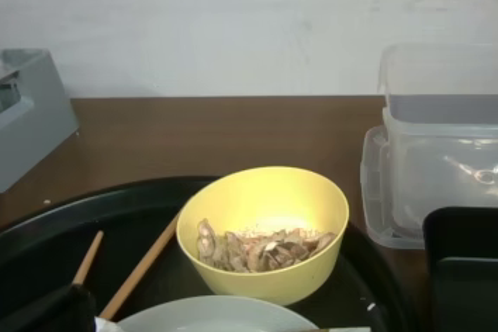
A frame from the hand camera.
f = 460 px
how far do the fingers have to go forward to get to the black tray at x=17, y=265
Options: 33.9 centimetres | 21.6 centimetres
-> 21.6 centimetres
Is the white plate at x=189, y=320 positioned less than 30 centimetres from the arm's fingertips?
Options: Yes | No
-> Yes
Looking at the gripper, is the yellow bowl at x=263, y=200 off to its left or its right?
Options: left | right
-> left
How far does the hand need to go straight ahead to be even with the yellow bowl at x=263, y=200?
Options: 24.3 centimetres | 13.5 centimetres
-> 24.3 centimetres
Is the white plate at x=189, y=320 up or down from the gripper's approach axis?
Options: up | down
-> down
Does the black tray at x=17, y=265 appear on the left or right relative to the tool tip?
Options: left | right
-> left
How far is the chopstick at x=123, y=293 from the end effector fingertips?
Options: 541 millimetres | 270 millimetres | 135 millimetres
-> 270 millimetres
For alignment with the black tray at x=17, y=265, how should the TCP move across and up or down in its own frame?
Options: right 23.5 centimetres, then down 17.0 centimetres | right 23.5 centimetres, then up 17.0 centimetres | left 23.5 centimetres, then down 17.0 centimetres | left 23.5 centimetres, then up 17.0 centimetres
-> left 23.5 centimetres, then down 17.0 centimetres
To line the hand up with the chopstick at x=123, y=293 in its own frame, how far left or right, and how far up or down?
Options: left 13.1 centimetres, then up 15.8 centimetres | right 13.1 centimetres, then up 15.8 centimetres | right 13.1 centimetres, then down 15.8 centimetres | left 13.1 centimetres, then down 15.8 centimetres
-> left 13.1 centimetres, then down 15.8 centimetres
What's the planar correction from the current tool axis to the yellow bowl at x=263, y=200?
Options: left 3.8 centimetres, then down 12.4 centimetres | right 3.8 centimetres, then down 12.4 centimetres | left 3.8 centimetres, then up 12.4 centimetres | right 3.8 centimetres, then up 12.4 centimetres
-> left 3.8 centimetres, then down 12.4 centimetres
